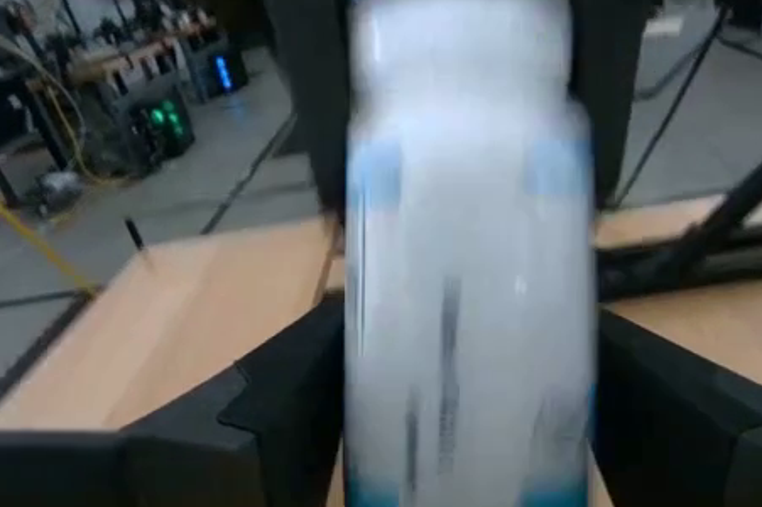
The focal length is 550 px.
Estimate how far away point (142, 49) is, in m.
4.421
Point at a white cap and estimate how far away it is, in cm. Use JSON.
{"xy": [460, 9], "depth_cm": 7.9}
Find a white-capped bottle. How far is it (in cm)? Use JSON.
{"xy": [468, 213], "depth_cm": 7.0}
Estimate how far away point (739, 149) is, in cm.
260.9
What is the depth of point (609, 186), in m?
0.086
